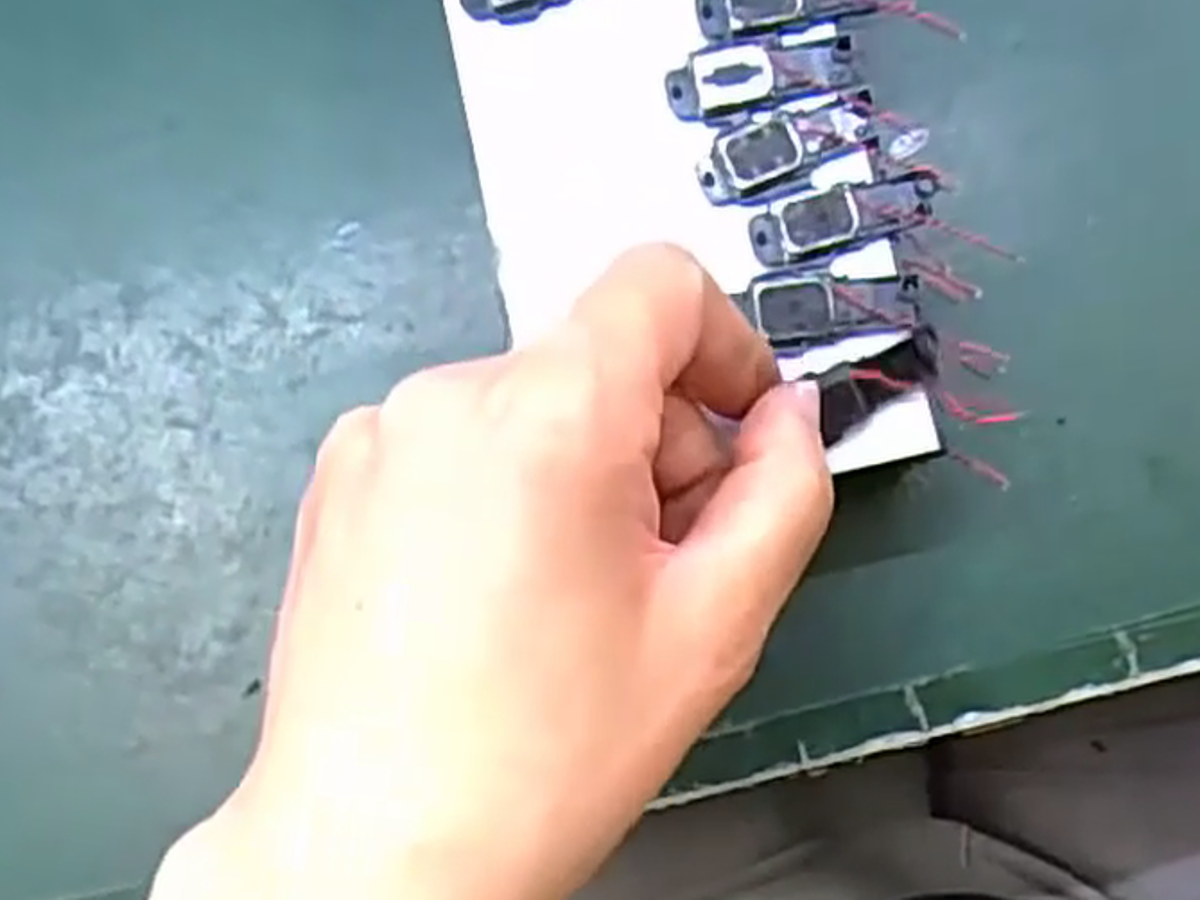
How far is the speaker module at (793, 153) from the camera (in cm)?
27.1
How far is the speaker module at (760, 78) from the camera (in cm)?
27.4
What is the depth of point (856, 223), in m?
0.268
